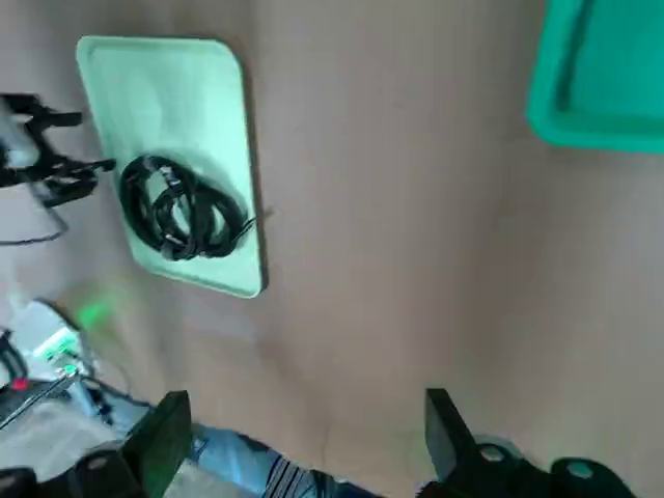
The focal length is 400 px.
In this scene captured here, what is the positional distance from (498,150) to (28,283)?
1.082 meters

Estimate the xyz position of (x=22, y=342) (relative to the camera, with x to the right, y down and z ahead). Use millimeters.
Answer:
(-702, 208, 900)

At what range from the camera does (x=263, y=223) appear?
59.2cm

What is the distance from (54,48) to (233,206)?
1.155 feet

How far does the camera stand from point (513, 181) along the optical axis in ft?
1.402

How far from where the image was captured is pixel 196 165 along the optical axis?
0.581m

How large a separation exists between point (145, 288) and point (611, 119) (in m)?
0.780

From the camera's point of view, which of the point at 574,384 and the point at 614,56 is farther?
the point at 574,384

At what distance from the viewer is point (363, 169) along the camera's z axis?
1.601 feet

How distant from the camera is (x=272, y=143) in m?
0.519

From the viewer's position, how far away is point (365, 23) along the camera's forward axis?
1.338 ft

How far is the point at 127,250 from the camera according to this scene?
751 millimetres

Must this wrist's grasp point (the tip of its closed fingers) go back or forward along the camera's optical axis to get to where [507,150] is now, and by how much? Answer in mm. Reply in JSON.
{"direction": "forward", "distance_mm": 259}

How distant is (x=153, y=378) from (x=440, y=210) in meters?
0.820

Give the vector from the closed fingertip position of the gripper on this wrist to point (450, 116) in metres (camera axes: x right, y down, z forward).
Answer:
(0.132, -0.195, 0.265)

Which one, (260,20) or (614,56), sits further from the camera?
(260,20)

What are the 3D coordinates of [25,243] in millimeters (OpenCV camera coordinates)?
(-681, -17, 881)

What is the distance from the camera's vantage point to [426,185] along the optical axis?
0.467 meters

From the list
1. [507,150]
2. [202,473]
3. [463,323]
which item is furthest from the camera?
[202,473]

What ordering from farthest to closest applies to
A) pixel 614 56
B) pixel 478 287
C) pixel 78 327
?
pixel 78 327
pixel 478 287
pixel 614 56

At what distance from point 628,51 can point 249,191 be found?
1.436 feet

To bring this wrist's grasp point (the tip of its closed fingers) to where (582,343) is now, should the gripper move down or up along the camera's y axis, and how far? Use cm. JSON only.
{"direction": "down", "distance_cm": 5.9}

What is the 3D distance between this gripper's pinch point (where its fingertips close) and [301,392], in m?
0.639

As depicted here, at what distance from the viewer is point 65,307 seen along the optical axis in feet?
3.132

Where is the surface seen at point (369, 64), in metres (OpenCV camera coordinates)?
(0.039, -0.198, 0.427)

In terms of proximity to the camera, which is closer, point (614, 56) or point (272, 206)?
point (614, 56)

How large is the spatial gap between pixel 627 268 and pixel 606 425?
245mm
